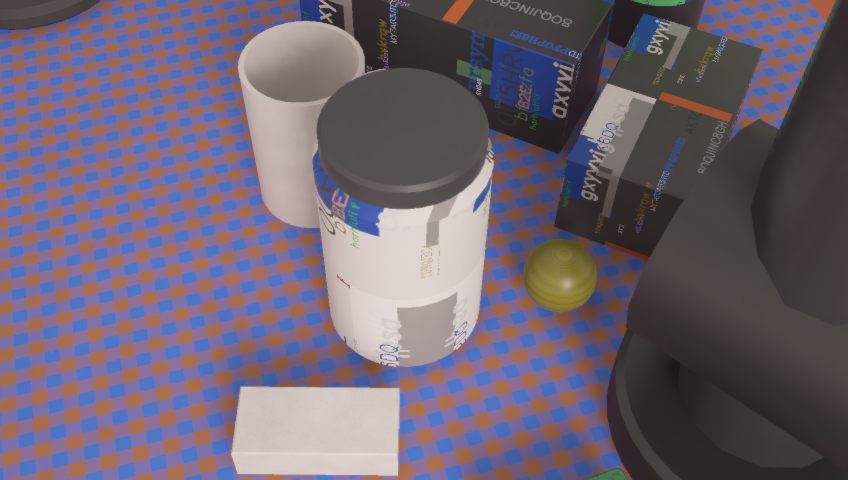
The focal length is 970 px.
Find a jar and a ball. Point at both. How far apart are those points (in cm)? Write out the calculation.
Jar: pixel (403, 212), depth ≈ 41.4 cm
Ball: pixel (560, 275), depth ≈ 50.9 cm
Difference across the image ≈ 8.6 cm
Depth difference = 50.9 − 41.4 = 9.5 cm
Straight-line distance = √(difference across the image² + depth difference²) = √(8.6² + 9.5²) = 12.8 cm
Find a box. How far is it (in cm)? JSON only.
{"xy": [653, 133], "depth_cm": 53.8}
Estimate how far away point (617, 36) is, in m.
0.669
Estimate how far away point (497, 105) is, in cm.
60.4
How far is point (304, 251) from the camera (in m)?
0.562
